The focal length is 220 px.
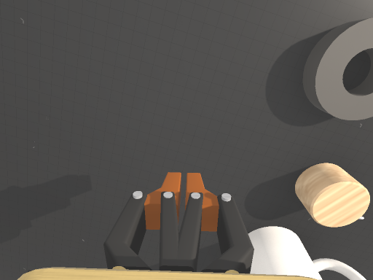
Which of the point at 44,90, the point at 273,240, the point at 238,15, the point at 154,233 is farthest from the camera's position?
the point at 154,233

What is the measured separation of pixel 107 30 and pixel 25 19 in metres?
0.06

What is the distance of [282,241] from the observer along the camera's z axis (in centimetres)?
21.2

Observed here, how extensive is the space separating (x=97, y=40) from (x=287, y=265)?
0.24 meters

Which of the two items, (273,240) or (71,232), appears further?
(71,232)

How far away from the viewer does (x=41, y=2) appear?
0.510 ft

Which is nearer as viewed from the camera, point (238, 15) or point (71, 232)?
point (238, 15)

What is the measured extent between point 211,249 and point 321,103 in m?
0.19

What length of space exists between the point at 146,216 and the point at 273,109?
0.13 meters

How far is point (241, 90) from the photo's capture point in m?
0.18

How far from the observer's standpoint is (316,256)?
0.807ft

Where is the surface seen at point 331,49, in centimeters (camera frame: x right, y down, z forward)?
(9.7, -6.0, 14.5)

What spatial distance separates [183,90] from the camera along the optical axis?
17.7 centimetres

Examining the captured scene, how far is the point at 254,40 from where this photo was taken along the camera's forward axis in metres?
0.16

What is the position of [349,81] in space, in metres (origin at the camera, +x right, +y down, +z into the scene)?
(0.129, -0.046, 0.171)

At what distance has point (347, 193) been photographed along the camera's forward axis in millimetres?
173

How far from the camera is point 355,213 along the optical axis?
0.18 m
